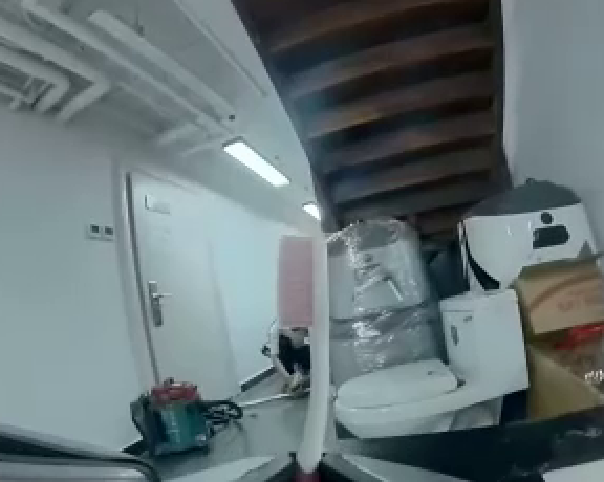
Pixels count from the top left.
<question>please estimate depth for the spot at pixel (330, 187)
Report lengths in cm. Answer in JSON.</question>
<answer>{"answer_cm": 239.9}</answer>
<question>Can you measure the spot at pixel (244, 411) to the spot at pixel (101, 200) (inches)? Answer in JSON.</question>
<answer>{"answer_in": 78.0}</answer>
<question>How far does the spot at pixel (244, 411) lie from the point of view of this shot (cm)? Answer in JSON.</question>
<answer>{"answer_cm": 235.9}</answer>
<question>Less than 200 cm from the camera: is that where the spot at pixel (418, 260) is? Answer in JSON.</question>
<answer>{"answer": true}</answer>
